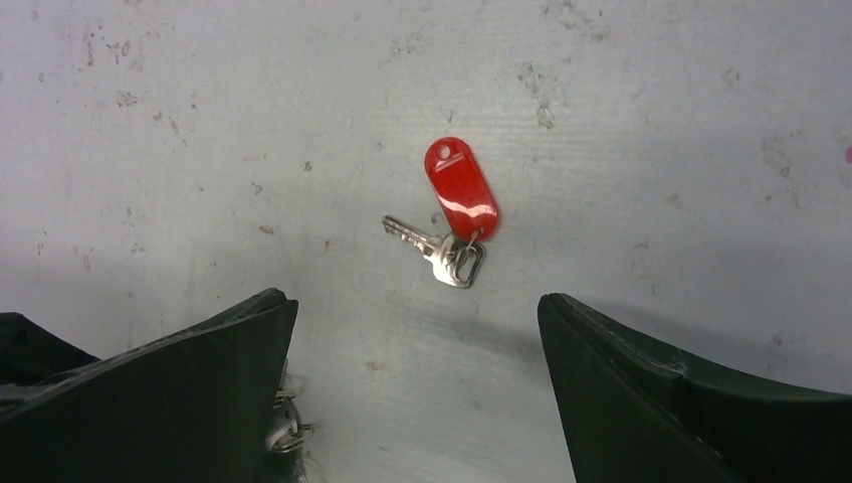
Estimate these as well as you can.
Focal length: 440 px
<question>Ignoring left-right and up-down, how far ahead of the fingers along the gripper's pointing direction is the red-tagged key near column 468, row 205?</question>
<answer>Looks like 5.2 cm.</answer>
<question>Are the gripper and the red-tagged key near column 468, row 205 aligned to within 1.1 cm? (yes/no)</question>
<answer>no</answer>
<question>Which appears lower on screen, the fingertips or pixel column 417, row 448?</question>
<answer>In the 2D image, pixel column 417, row 448 appears lower than the fingertips.</answer>
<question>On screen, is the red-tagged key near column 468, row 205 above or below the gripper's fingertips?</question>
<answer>In the 2D image, the red-tagged key near column 468, row 205 is above the gripper's fingertips.</answer>
